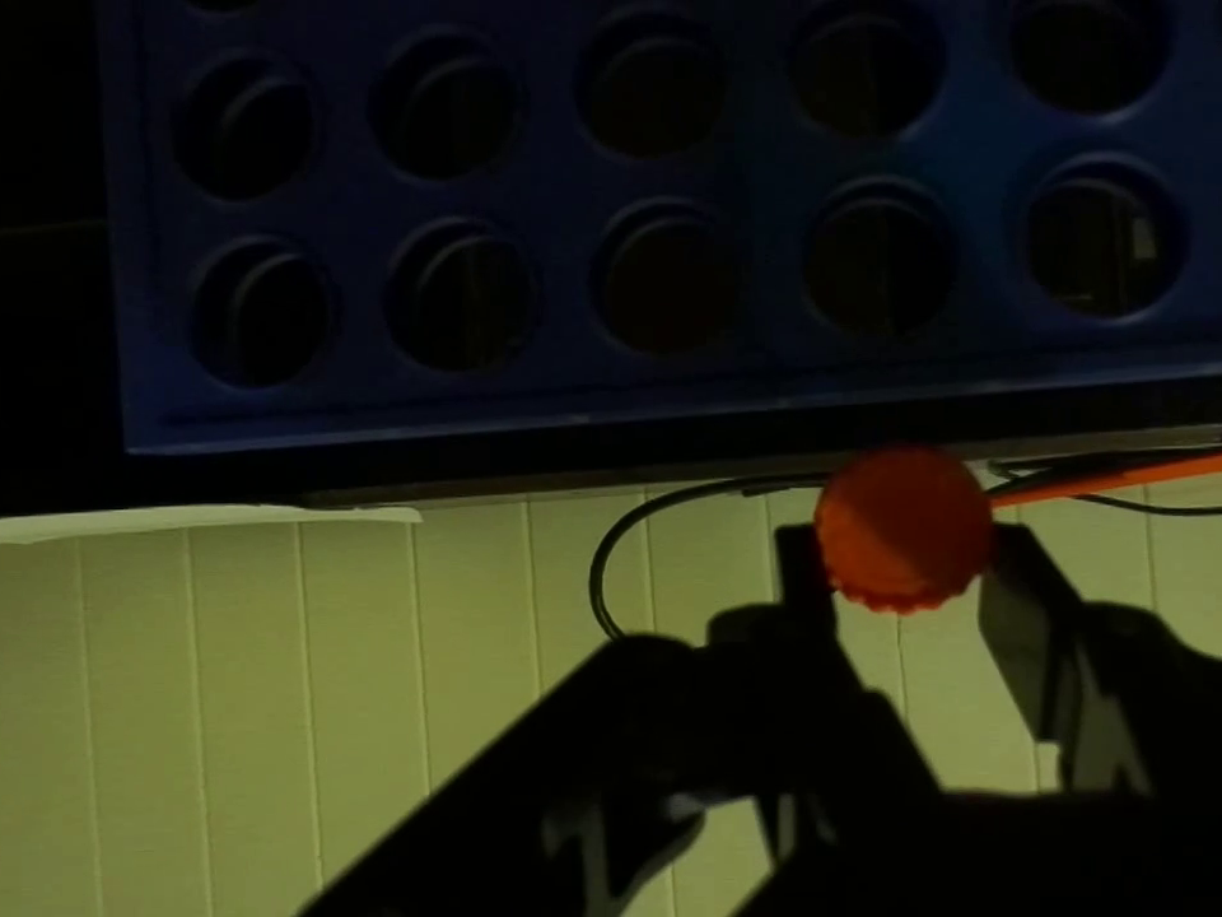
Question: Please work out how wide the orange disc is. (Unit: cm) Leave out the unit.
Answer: 2.9

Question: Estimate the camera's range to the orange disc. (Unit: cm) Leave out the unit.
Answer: 15.5

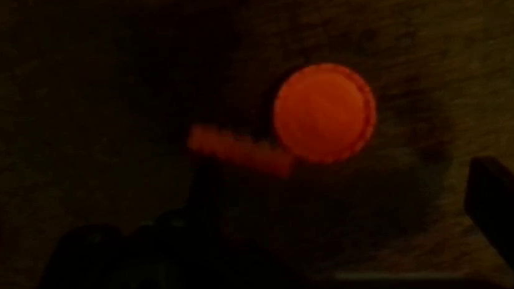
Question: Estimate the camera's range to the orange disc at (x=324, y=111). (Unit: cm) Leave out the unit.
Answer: 14.5

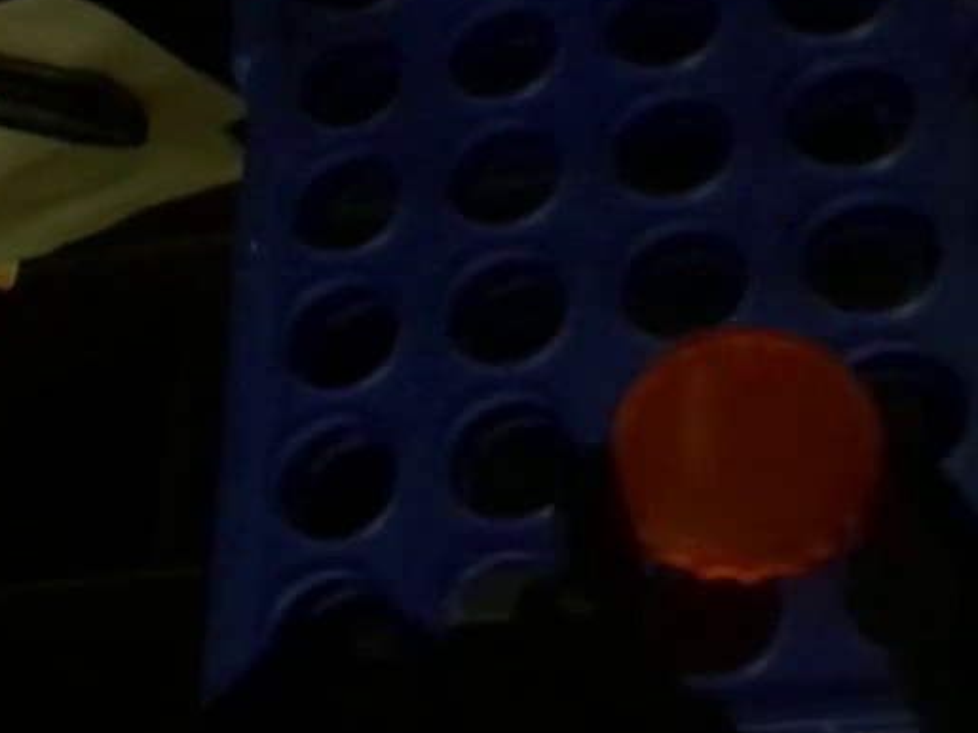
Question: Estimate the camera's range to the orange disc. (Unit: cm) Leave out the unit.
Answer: 15.9

